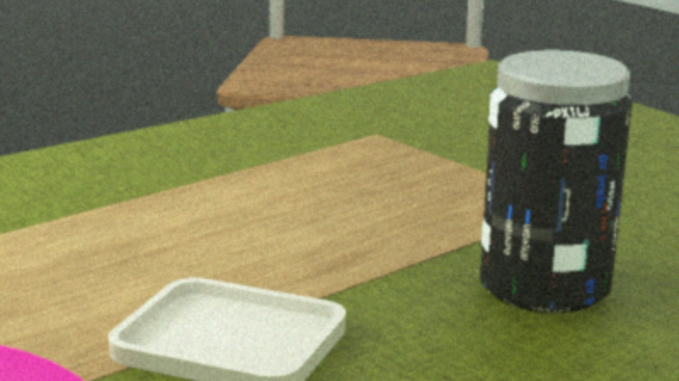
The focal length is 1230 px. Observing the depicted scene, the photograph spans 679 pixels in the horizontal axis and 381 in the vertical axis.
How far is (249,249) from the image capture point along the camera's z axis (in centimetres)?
86.1

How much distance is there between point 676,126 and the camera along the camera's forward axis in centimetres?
114.3

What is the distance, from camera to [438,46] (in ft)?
7.676

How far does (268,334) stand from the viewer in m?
0.733

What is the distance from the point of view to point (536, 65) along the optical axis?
75.5 cm
